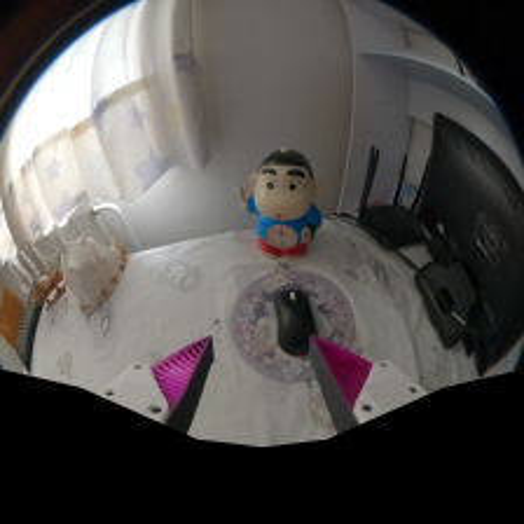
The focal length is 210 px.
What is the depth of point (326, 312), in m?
0.363
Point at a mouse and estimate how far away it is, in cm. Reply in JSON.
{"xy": [295, 323], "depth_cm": 31.5}
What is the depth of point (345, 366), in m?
0.103
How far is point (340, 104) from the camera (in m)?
0.466
